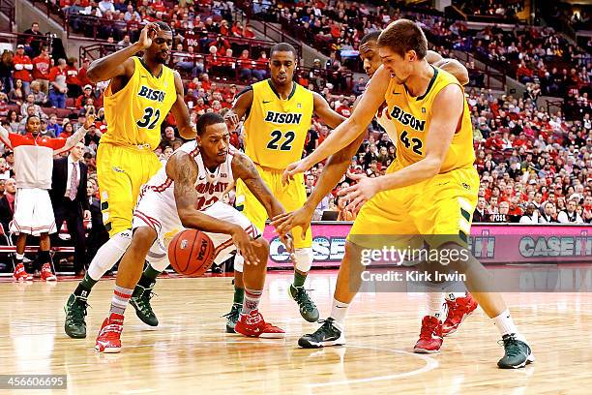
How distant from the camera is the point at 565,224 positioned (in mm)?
17359

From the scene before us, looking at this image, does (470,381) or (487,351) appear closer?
(470,381)

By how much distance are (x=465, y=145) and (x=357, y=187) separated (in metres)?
1.27

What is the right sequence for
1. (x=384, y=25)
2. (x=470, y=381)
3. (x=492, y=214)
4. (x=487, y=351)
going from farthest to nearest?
(x=384, y=25) → (x=492, y=214) → (x=487, y=351) → (x=470, y=381)

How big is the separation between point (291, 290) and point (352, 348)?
5.53 feet

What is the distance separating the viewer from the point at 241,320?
6355 mm

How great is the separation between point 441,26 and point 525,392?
29.6m

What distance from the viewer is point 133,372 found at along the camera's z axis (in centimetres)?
477

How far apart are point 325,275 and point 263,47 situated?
10268 millimetres

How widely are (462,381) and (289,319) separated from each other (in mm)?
3284

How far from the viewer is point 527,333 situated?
22.4 ft

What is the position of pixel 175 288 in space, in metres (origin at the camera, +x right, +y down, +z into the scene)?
(-1.56, 1.18, 11.15)

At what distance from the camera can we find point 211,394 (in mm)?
4148

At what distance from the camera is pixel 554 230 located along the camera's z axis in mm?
17266

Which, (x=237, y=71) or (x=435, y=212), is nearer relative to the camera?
(x=435, y=212)

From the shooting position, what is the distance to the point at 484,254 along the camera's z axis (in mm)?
16422

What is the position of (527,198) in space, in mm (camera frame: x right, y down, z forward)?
(5215, 33, 19406)

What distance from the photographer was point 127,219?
6.80m

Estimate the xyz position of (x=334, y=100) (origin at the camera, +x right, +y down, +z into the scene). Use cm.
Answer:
(95, -241, 2139)

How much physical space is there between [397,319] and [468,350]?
2009mm

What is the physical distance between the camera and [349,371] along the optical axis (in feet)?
16.0

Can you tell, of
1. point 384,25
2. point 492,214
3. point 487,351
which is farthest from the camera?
point 384,25

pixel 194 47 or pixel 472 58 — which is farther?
pixel 472 58
